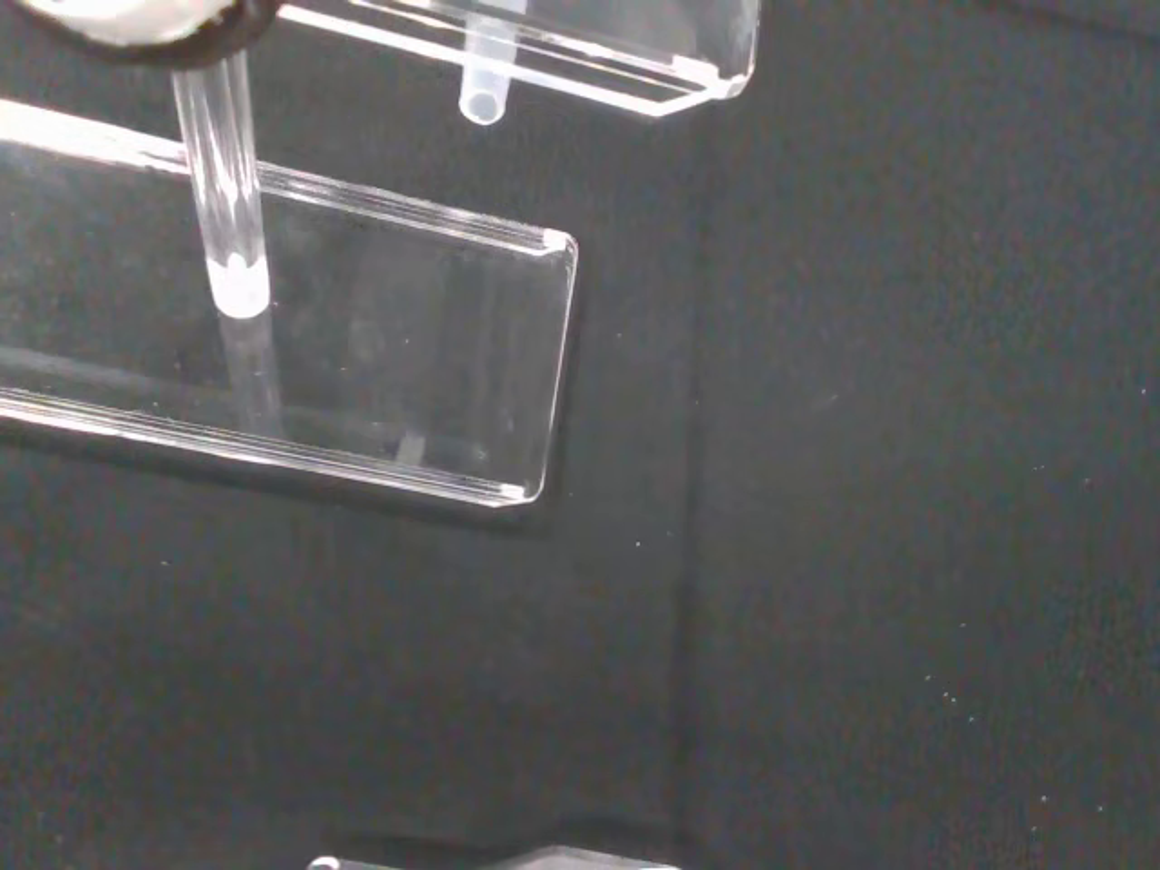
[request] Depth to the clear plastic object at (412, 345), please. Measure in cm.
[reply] 34.7 cm
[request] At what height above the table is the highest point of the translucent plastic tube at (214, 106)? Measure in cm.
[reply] 11.3 cm
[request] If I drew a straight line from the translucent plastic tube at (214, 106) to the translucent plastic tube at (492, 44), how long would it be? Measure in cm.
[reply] 10.1 cm
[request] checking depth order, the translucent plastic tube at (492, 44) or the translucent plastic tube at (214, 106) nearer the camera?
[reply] The translucent plastic tube at (492, 44)
